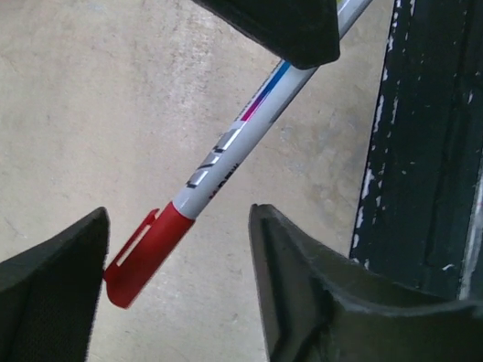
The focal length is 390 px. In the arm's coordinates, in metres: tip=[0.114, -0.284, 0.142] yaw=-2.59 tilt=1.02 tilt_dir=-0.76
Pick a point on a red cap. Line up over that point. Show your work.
Red cap: pixel (162, 229)
Where the gripper would land: (186, 210)
Gap right in the image ≈ 0.001 m
Gap up in the image ≈ -0.006 m
Image right, in the arm's axes = (cos(yaw), sin(yaw)) = (cos(-2.59), sin(-2.59)) = (-0.852, -0.524)
Image up, in the arm's axes = (-sin(yaw), cos(yaw)) = (0.524, -0.852)
Move = gap right · image right + gap up · image up = 0.001 · (-0.852, -0.524) + (-0.006) · (0.524, -0.852) = (-0.004, 0.005) m
Goal = tip + move = (0.114, -0.284) + (-0.004, 0.005) = (0.110, -0.279) m
Length of the move = √((-0.004)² + 0.005²) = 0.006 m
Lined up before the move (within 0.02 m)? 0.006 < 0.02, so yes
